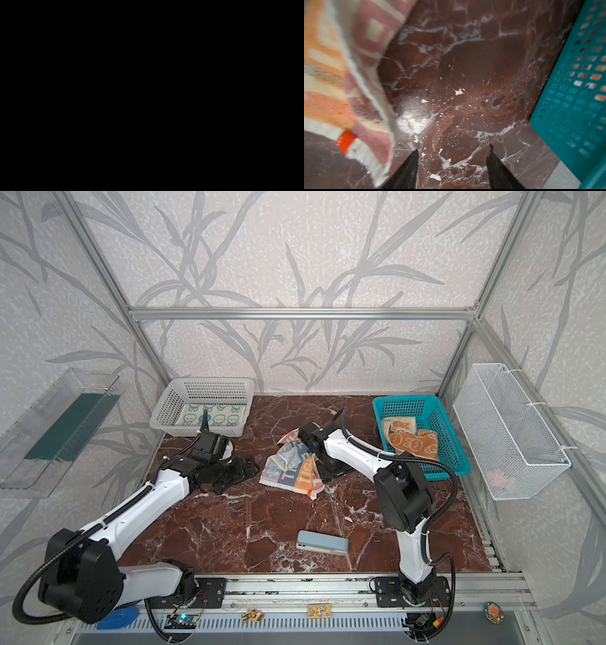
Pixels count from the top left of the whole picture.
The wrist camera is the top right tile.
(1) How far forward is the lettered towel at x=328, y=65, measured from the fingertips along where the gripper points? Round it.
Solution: Depth-wise, along the approach, the lettered towel at x=328, y=65 lies in front of the fingers by 4 cm.
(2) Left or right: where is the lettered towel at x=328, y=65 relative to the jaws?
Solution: Relative to the gripper, the lettered towel at x=328, y=65 is on the left.
